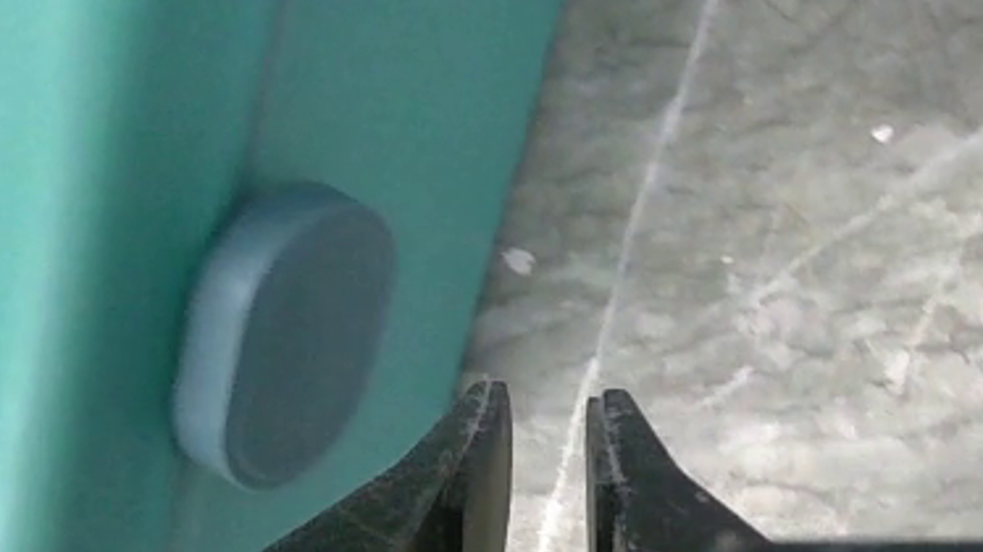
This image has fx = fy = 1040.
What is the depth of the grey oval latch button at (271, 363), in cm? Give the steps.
True size ~ 4.6 cm
Endpoints: (232, 481), (330, 187)
Size in the image = sqrt((330 - 232)**2 + (481 - 187)**2) = 310 px
Depth = focal length * true size / size in the image = 1040 * 4.6 / 310 = 15.4 cm
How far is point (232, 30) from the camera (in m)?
0.14
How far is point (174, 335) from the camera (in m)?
0.15
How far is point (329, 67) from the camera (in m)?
0.16
